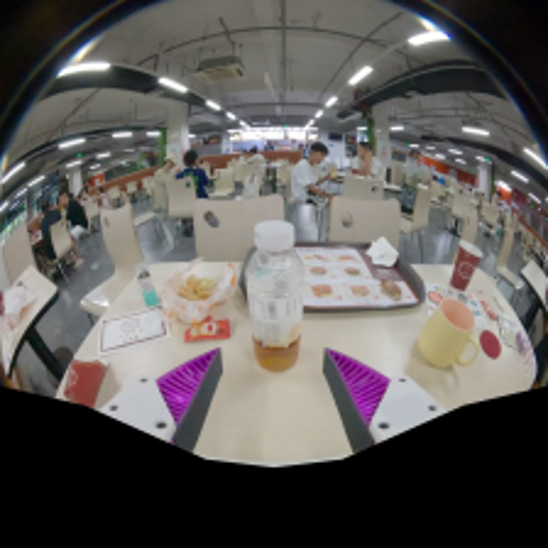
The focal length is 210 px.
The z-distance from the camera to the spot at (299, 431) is 20.9cm.
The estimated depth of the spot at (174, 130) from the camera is 538.8cm.
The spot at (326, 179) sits 224.0cm from the camera.
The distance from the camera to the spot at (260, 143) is 666.4cm.
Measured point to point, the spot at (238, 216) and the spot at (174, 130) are 726.2cm apart.
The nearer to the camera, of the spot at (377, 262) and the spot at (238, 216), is the spot at (377, 262).
